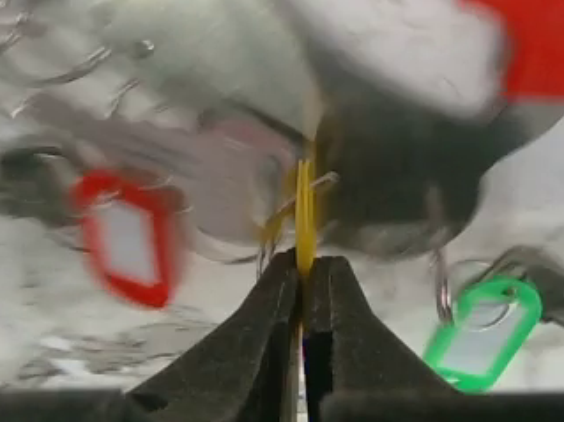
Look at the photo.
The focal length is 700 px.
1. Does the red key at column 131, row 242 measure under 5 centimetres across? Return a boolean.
true
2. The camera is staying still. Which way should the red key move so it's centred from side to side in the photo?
right
